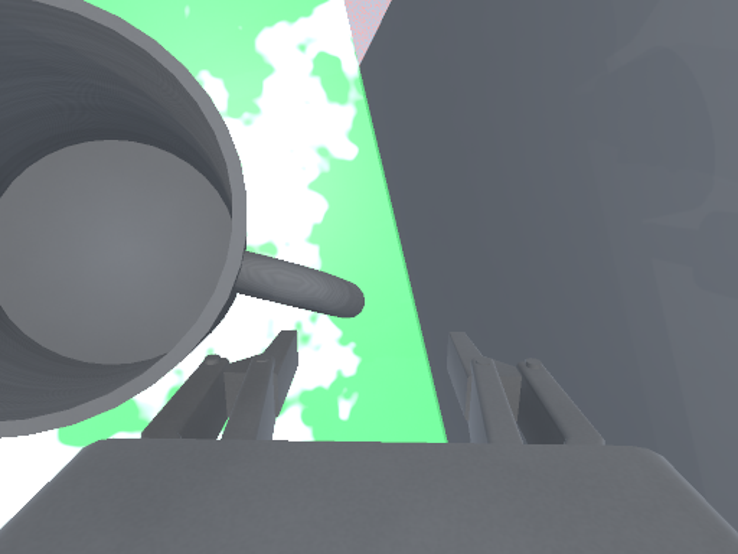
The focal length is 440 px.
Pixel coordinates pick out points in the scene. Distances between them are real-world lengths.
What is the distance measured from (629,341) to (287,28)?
45.1cm

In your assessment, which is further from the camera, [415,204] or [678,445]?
[415,204]

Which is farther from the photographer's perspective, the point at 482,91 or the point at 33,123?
the point at 482,91

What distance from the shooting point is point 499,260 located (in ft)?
2.154

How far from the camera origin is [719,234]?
0.355 m

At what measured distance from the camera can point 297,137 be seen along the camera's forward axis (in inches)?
7.05

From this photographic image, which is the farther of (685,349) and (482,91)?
(482,91)

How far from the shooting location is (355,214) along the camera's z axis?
0.184 m

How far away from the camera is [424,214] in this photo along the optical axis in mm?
863

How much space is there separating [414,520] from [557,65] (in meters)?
0.524

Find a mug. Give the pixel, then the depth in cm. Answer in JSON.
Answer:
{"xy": [116, 218], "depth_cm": 15.5}

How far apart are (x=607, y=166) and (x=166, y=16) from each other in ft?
1.369

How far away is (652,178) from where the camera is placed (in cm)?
39.8

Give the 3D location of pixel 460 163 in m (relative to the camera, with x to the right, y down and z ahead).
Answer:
(0.145, -0.179, 0.698)

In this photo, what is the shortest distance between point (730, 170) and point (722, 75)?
7.0 centimetres

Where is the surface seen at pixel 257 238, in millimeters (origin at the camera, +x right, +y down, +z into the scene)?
(-44, -15, 172)

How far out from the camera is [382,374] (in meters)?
0.183

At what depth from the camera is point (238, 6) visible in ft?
0.575
